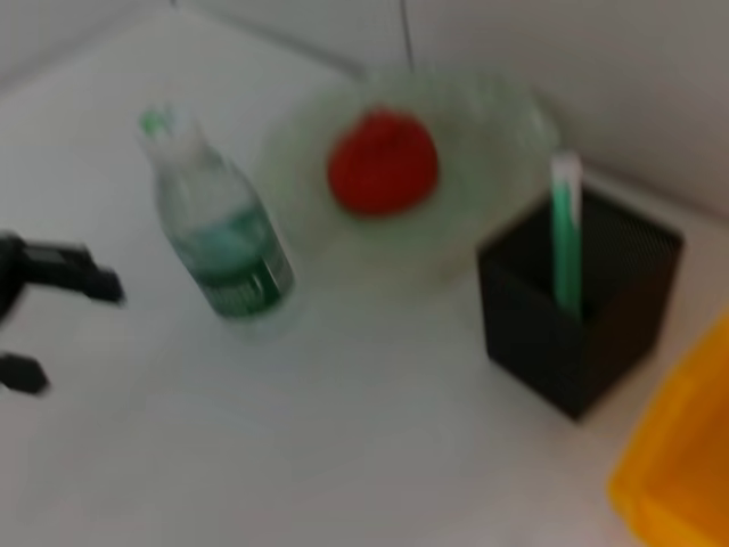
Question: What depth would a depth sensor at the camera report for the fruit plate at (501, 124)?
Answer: I'd say 531 mm.

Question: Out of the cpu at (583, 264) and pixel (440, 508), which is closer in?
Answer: I can't tell, because I don't see any cpu.

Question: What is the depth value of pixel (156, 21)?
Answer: It's about 820 mm away.

